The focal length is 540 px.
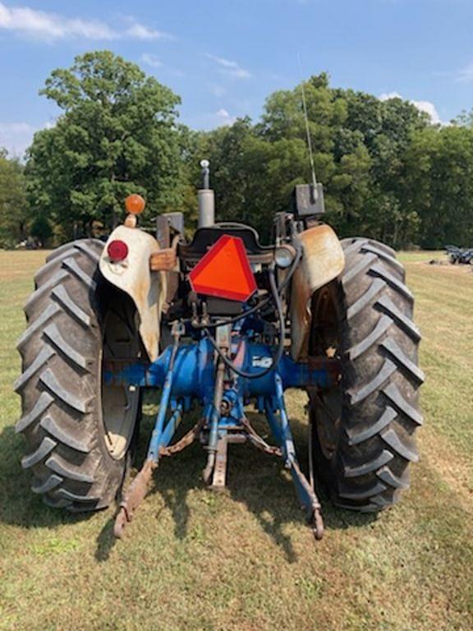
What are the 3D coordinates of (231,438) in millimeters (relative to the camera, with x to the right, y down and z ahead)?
(-22, 611, 2707)

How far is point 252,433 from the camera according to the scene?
273cm

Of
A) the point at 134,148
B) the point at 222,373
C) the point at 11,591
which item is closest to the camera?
the point at 11,591

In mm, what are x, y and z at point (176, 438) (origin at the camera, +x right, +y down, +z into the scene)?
(-420, 866, 3840)

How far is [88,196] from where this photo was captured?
112 ft

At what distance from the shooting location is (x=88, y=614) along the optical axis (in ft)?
7.18

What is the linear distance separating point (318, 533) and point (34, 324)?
1631 mm

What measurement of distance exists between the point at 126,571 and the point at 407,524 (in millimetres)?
1419

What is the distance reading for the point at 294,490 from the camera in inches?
122

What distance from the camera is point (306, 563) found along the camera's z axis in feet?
8.12

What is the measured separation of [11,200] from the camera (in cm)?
5472

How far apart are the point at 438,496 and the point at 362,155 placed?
127 ft

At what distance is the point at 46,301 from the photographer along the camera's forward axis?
2744 millimetres

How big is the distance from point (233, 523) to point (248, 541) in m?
0.16

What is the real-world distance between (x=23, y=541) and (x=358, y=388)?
1.80m

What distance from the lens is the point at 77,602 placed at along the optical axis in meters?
2.25

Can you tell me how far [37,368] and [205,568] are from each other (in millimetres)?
1205

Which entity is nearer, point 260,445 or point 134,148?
point 260,445

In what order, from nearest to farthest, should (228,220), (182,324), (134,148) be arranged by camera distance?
1. (182,324)
2. (134,148)
3. (228,220)

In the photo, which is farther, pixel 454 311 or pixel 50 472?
pixel 454 311

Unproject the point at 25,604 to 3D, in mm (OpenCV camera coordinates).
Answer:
(-876, 1196, 2254)

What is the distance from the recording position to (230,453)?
3547 millimetres
